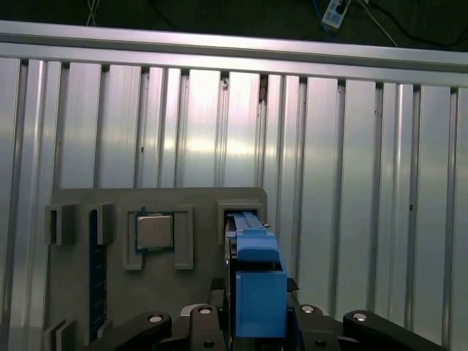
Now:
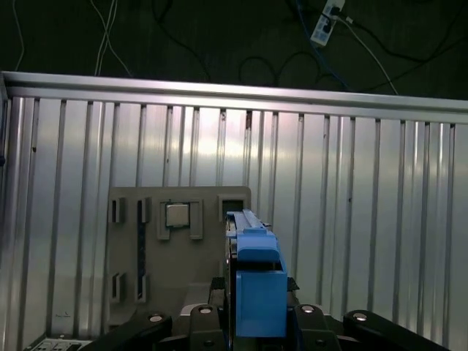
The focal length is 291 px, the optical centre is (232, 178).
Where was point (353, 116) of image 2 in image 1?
[418, 84]
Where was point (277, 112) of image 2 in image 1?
[305, 77]
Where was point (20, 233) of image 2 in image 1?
out of view
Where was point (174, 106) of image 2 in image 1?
[151, 67]
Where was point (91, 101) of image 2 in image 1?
[26, 59]
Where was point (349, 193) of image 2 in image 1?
[411, 197]
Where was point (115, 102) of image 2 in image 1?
[63, 61]
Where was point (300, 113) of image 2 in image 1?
[339, 79]
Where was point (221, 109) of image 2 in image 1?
[222, 72]
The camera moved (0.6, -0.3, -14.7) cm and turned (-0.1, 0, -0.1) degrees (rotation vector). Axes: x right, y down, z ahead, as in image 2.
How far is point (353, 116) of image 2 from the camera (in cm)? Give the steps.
Match in image 1: (418, 84)
Lens distortion: small
Corrected for the turn = (418, 84) rotated by (0.1, 0, 0.1) degrees = (418, 84)
Shift in x = 418 - 353 = 65 px
Pixels from centre = 418 - 232 = 186 px
Depth = (focal length · move right - pixels from centre · move ahead) / shift = (291 · 0.6 - 186 · (-14.7)) / 65 = (174.6 - (-2734.2)) / 65 = 2908.8 / 65 = 44.8 cm
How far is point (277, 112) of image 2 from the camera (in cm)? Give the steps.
Match in image 1: (305, 77)
Lens distortion: small
Corrected for the turn = (305, 77) rotated by (0.1, 0, 0.1) degrees = (305, 77)
Shift in y = 77 - 112 = -35 px
Pixels from centre = 77 - 178 = -101 px
Depth = (focal length · move down - pixels from centre · move ahead) / shift = (291 · (-0.3) - (-101) · (-14.7)) / (-35) = (-87.3 - 1484.7) / (-35) = -1572 / (-35) = 44.9 cm
